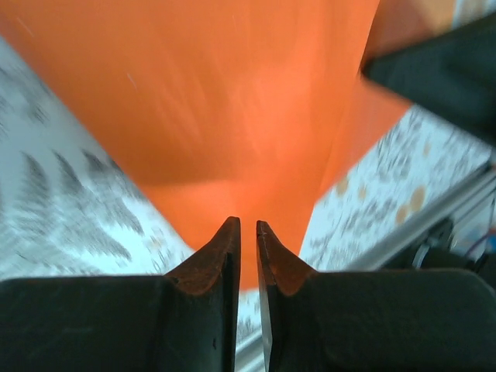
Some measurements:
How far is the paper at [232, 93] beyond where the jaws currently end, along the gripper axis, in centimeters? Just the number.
8.4
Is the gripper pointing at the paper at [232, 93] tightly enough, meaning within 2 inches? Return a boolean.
true
